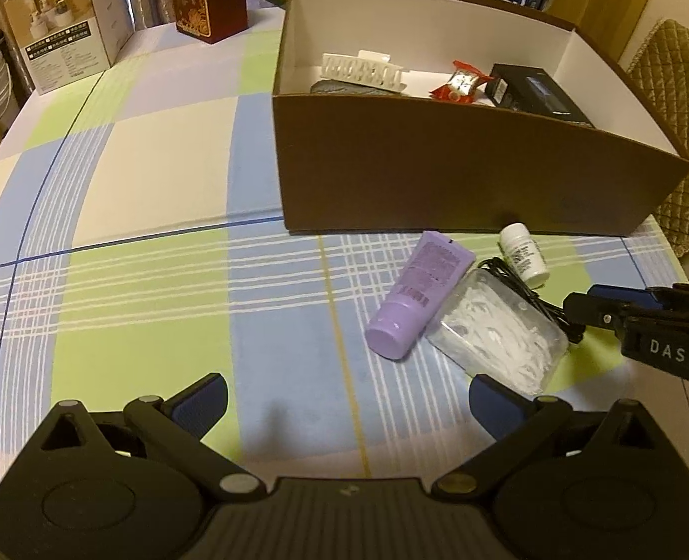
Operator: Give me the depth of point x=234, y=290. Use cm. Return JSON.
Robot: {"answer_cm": 25.1}
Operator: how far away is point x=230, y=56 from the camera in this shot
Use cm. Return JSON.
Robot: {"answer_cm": 39.9}
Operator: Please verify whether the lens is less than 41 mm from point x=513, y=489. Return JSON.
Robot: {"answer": false}
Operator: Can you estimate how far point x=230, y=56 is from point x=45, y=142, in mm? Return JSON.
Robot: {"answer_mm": 258}
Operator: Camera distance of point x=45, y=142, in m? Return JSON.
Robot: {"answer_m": 0.318}
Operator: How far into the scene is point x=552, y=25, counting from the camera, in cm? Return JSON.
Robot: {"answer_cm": 31.5}
